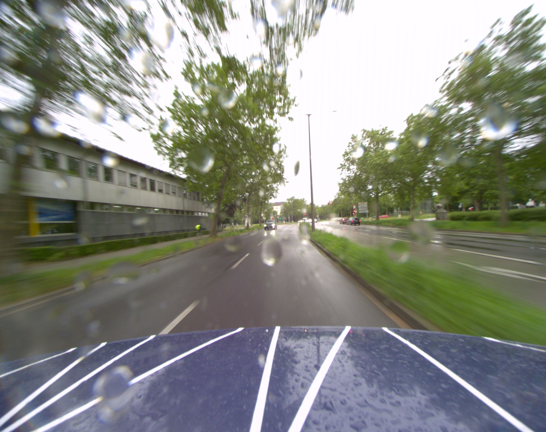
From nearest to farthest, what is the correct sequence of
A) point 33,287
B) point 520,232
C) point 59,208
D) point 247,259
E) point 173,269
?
point 33,287, point 173,269, point 247,259, point 520,232, point 59,208

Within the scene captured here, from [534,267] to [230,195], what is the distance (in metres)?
22.2

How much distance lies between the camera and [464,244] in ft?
33.1

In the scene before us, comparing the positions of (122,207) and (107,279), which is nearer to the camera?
(107,279)

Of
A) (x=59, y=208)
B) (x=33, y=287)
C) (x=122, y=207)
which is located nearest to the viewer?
(x=33, y=287)

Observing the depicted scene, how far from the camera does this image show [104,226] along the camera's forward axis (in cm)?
1968

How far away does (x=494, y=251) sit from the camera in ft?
26.7

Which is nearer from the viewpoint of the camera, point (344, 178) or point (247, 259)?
point (247, 259)

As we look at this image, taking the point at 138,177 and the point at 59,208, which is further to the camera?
the point at 138,177

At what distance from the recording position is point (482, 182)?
35217 mm

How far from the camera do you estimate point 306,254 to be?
379 inches

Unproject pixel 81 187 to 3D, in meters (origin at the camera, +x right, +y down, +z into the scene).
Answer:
(-15.45, -2.31, 17.43)

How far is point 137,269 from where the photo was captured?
7746 millimetres

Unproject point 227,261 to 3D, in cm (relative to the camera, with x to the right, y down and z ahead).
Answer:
(-191, 194, 893)

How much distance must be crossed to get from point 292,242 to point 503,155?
1800 cm

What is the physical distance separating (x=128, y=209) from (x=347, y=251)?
27848 mm

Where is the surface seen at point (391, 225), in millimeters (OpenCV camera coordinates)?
(16492, 1346, 28409)

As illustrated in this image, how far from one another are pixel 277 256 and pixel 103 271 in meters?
6.41

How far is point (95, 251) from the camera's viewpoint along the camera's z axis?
13098mm

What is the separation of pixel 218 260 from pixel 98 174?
17.2 metres

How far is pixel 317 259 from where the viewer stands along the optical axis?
27.4ft

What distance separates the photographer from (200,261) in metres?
9.01

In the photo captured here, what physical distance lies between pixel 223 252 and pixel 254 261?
339 centimetres
